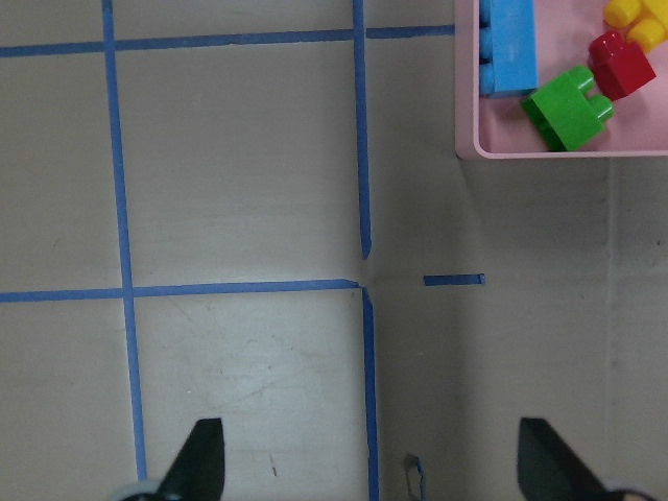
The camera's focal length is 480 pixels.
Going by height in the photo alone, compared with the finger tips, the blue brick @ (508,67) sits higher.
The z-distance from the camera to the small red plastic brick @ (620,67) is 0.423 m.
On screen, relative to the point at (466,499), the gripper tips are higher.
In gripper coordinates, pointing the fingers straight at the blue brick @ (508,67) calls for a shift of 0.136 m right and 0.189 m up.
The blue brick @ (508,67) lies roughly 0.371 m from the fingertips.
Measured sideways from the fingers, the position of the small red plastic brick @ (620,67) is 0.234 m right.
